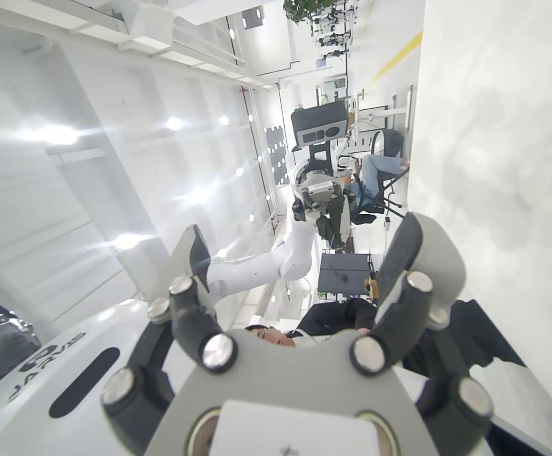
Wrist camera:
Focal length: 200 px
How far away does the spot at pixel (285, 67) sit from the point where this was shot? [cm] 548.9 cm
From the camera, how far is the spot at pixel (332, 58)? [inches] 205.1 in
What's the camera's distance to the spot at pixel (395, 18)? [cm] 228.6 cm
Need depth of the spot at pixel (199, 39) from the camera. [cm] 429.0 cm
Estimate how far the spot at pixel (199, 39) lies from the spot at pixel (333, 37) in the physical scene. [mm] 3472 mm
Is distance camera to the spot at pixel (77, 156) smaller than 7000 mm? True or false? true
